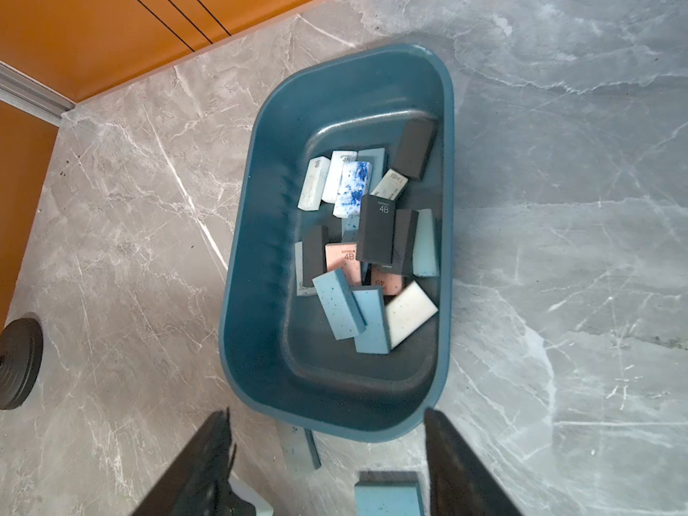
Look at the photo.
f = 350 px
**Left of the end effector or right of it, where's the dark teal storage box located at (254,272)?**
I'd say left.

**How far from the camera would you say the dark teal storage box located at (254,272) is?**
That's 288 millimetres.

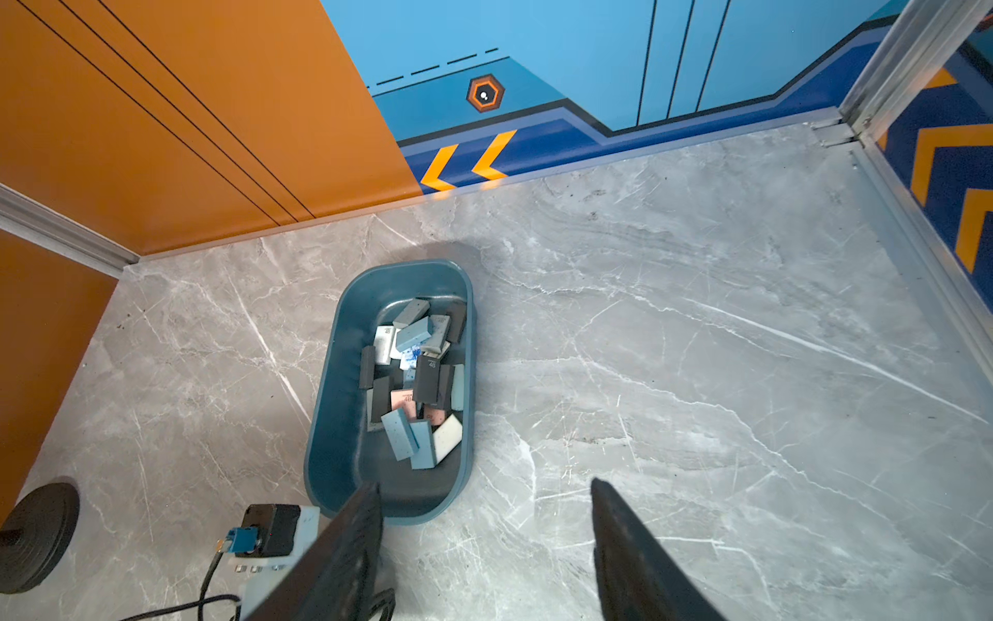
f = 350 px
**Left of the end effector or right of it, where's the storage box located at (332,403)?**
I'd say left.

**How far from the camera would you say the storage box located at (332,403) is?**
That's 374 millimetres.

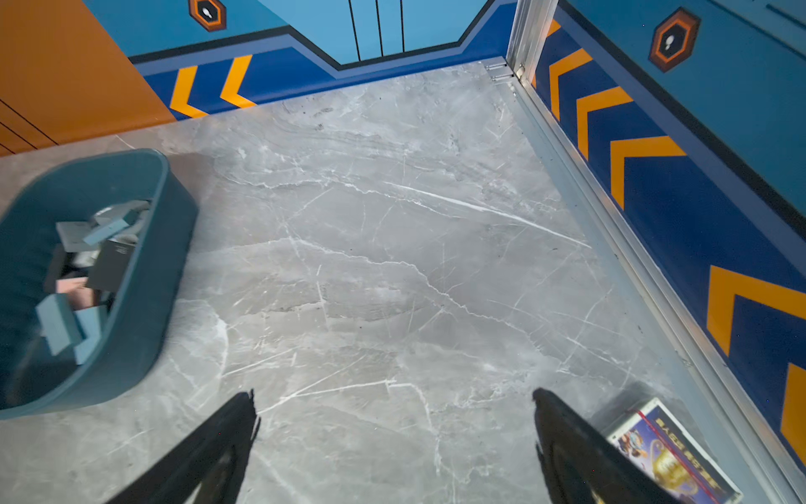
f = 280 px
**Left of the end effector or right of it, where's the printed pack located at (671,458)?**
I'd say right.

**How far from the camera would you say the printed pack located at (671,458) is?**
That's 186 millimetres.

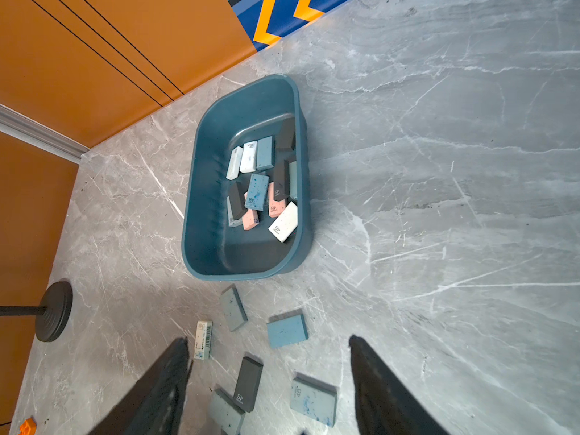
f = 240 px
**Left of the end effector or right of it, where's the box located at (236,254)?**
I'd say left.

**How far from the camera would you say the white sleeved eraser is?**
That's 319 millimetres.

